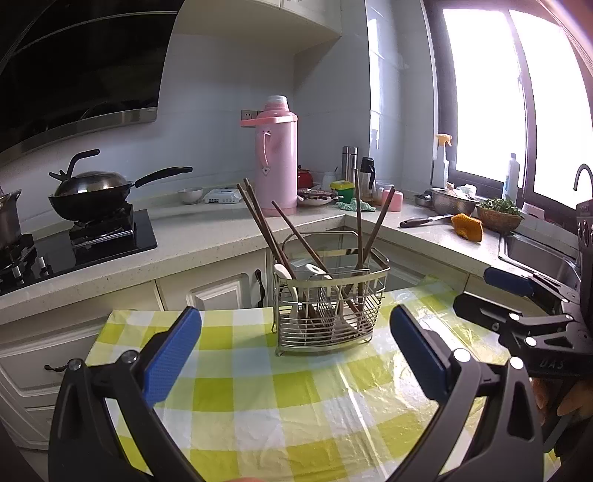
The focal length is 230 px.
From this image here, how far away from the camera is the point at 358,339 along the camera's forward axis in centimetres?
32.2

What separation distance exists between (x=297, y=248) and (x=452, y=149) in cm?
102.3

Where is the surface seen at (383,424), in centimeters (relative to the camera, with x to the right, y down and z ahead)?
(11.0, 22.7, 20.5)

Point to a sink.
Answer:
[537, 256]

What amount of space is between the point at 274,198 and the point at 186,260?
1.087 feet

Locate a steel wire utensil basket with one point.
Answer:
(330,304)

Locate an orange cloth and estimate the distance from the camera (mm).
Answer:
(467, 226), 553 mm

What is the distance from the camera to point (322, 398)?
0.834 feet

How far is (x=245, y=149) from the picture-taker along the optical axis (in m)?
1.06

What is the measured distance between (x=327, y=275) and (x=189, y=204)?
77.2 centimetres

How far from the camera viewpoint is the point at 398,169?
3.474 ft

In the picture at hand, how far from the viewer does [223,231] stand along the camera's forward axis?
1.839ft

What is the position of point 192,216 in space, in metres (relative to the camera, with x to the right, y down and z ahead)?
(-0.336, -0.089, 0.687)

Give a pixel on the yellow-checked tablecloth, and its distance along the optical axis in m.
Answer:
(281, 400), 0.250 m

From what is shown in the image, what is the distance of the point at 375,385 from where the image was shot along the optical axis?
26.7cm

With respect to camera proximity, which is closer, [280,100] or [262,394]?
[262,394]

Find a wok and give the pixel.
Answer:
(89, 193)

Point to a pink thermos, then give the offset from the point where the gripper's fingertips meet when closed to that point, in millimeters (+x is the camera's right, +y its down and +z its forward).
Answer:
(276, 156), offset (-55, -286, 489)

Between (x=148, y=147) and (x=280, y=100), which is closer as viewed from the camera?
(x=280, y=100)

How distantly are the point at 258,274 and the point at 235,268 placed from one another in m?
0.08

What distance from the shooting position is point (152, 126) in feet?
2.42

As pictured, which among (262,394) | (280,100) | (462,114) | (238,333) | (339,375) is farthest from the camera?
(462,114)

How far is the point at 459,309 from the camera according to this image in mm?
124
